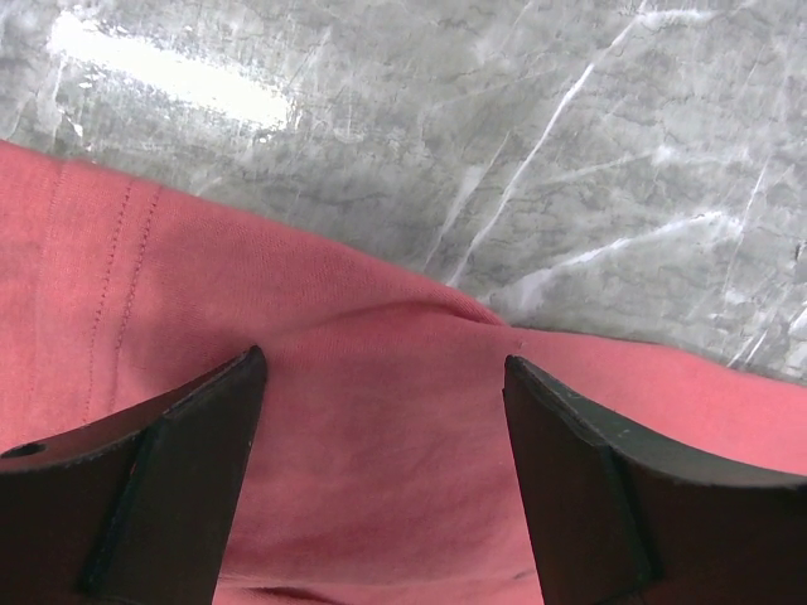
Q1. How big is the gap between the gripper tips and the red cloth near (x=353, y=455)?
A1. Roughly 3.7 centimetres.

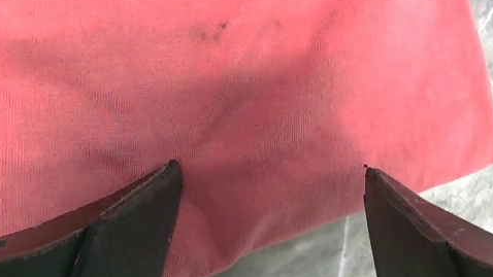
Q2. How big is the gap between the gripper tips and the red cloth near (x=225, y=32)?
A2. Roughly 5.6 centimetres.

